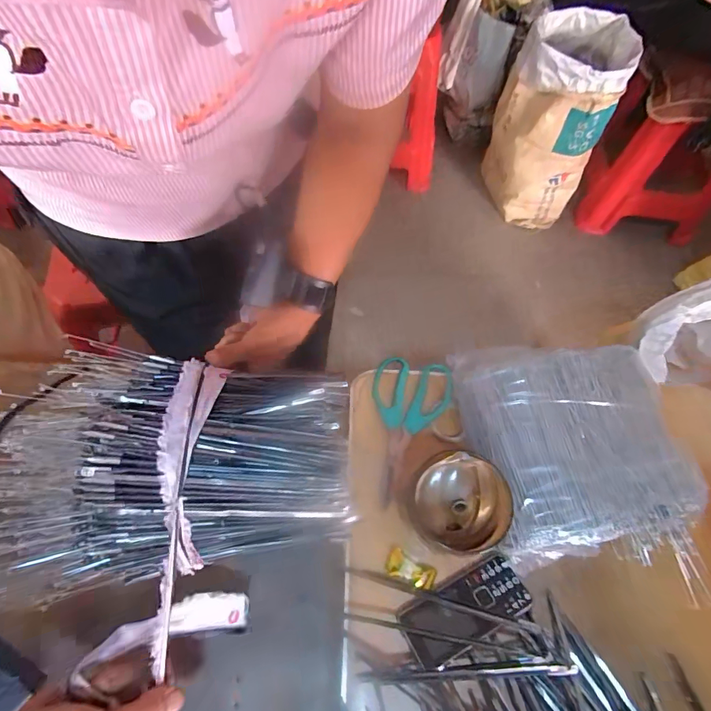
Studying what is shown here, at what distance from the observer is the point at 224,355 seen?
418mm

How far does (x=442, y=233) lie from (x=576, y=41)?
0.682 metres

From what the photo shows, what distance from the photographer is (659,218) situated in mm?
1399

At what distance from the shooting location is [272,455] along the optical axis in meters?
0.309

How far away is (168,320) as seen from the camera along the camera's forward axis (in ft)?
1.963

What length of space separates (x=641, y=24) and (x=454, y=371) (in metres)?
1.397

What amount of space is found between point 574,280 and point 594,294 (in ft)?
0.282

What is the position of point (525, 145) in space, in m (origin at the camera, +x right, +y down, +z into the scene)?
(0.534, -0.659, 1.318)

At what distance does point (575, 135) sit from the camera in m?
1.232

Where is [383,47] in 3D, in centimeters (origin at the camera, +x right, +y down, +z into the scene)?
(1.8, -19.8, 26.9)

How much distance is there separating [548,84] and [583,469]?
1205mm

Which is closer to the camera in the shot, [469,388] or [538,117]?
[469,388]

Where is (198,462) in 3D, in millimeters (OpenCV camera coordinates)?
(-115, 78, 295)

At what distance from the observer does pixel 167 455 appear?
0.289 meters

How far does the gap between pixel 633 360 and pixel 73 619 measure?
0.627 metres

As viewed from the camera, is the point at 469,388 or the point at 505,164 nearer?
the point at 469,388

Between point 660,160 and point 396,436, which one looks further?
point 660,160

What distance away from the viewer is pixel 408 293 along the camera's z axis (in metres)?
1.408

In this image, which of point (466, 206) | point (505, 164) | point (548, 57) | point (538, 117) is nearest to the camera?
point (548, 57)

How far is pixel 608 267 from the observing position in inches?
57.68

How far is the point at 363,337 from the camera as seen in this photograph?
1.310 metres

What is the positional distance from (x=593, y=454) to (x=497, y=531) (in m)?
0.137

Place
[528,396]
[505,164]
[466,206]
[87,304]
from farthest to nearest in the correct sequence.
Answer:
[466,206], [505,164], [87,304], [528,396]
